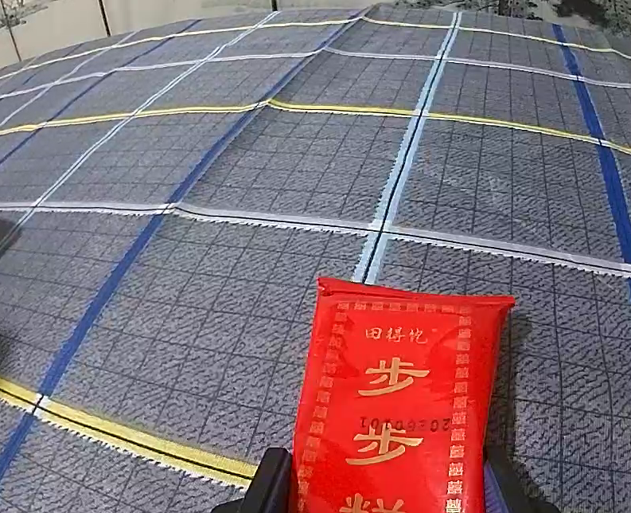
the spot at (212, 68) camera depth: 39 cm
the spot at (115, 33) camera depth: 117 cm
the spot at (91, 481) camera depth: 13 cm
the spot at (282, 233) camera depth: 20 cm
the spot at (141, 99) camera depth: 36 cm
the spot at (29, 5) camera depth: 119 cm
